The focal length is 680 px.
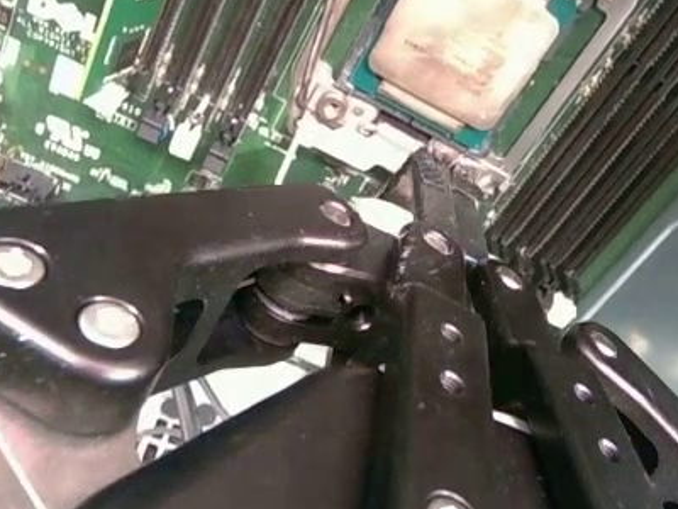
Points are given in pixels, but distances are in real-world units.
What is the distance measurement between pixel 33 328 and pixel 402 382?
0.04 m

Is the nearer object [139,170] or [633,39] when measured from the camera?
[633,39]

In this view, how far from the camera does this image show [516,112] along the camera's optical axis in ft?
0.66

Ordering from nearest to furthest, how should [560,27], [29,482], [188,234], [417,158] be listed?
[29,482]
[188,234]
[417,158]
[560,27]

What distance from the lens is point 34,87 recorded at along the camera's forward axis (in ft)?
0.69

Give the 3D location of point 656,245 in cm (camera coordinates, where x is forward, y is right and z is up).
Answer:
(21.8, 10.6, 0.3)

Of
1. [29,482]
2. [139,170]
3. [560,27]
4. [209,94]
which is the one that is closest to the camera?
[29,482]

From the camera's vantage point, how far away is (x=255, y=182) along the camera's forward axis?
223 mm

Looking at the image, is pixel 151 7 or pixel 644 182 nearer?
pixel 151 7

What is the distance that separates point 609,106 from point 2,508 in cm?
18.6

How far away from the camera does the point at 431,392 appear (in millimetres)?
78

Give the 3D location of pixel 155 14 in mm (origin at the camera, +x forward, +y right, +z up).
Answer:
(184, -50, 65)

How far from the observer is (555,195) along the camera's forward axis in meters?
0.22

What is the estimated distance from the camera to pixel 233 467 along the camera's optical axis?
0.213ft

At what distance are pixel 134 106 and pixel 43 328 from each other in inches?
6.22

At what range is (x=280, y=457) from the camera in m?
0.07

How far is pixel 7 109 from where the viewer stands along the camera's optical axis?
0.705 feet

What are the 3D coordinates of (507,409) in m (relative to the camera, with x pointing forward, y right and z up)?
(0.097, 0.025, -0.023)

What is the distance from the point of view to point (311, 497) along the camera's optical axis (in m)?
0.07

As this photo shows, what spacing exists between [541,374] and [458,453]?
28mm

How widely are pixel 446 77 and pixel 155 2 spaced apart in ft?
0.27

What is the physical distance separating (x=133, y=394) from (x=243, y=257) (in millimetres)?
31

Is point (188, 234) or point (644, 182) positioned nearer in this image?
point (188, 234)
